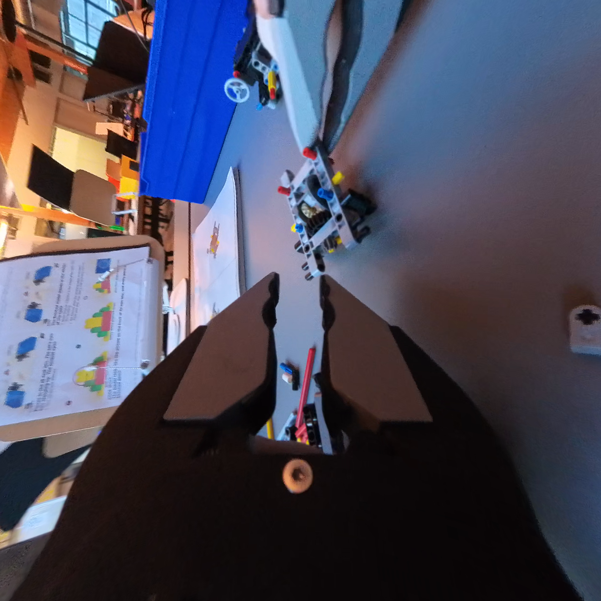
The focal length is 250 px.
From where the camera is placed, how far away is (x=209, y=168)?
42.5 cm

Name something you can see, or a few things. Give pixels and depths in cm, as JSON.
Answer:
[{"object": "red axle", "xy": [307, 377], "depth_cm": 19.0}, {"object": "open instruction booklet", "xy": [218, 253], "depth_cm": 37.0}, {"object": "board", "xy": [74, 325], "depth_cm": 42.2}, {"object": "white wheel", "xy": [236, 91], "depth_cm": 24.2}, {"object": "blue bin", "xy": [192, 97], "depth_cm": 33.8}, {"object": "grey table", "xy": [487, 162], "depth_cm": 10.9}]

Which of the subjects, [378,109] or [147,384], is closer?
[147,384]

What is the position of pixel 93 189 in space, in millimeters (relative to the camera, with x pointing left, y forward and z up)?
(1374, 1673, 734)

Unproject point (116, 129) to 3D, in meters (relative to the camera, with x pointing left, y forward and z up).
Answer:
(3.212, 4.411, 2.992)

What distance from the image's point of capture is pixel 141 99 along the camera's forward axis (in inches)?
112.93

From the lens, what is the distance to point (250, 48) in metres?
0.221

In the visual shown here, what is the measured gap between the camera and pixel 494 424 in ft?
0.331

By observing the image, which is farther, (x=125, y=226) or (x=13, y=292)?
(x=125, y=226)

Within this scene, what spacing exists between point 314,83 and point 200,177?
1.204ft

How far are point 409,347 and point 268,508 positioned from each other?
0.204 feet

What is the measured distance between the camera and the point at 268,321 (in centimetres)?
10.4

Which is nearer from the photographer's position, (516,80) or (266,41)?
(516,80)

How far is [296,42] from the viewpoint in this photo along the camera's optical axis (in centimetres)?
11.5

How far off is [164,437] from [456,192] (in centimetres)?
14.7

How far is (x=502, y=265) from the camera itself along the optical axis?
10.2cm

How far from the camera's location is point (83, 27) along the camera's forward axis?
466.0 centimetres

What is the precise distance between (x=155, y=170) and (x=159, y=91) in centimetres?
10.9
